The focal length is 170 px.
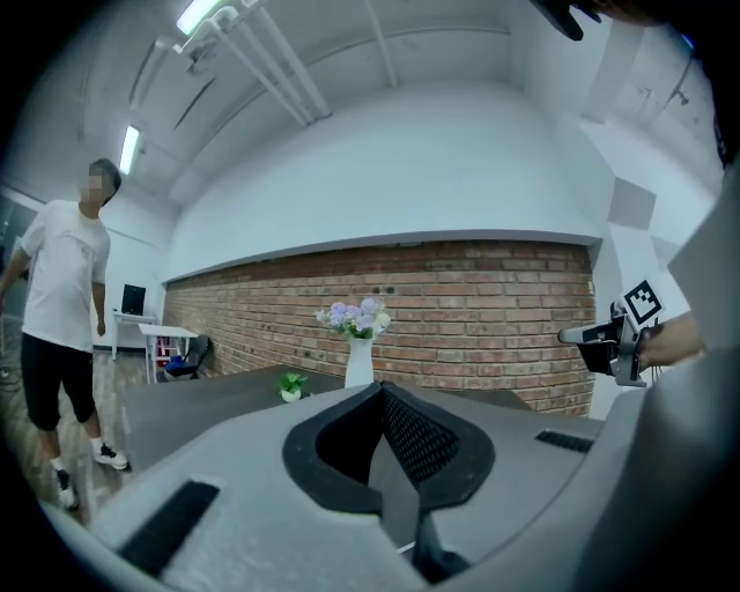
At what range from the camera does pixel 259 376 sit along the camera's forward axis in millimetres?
680

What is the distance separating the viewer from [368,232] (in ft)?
2.48

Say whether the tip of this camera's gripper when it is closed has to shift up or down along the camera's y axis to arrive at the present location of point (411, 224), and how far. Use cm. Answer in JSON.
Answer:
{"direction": "up", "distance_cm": 35.7}

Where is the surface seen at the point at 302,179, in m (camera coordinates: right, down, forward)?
(-0.475, -0.764, 0.970)

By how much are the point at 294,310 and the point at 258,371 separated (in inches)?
15.39

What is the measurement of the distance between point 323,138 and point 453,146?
3.081 ft

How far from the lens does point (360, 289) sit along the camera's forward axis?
34.22 inches

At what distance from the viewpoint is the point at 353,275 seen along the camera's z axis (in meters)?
0.89

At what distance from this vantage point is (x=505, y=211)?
586 millimetres

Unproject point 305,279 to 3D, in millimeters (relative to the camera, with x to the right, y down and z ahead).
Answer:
(-407, -101, 983)

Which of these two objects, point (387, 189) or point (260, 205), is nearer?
point (387, 189)

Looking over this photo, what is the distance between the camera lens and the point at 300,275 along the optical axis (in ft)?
3.29

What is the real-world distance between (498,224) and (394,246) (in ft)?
1.57

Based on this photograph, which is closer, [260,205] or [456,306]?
[456,306]

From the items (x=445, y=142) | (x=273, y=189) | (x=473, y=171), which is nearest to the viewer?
(x=473, y=171)

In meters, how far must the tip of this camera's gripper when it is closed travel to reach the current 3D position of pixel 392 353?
0.70

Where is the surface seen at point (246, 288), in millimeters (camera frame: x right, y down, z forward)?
(-972, -61, 1153)

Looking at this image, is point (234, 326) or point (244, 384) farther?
point (234, 326)

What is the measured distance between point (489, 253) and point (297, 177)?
4.083 ft

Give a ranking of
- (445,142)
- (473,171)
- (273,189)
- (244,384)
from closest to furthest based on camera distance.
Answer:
(244,384)
(473,171)
(445,142)
(273,189)

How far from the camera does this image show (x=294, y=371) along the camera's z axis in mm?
821

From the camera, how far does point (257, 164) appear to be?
4.082 ft

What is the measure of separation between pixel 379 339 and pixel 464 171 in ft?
2.91

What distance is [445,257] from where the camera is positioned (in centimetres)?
76.8

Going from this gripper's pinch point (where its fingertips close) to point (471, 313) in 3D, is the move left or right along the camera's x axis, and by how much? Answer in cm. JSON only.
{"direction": "right", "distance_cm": 40.7}

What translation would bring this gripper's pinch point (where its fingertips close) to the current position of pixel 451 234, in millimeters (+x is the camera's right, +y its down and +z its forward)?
(313, -316, 568)

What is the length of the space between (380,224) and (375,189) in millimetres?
219
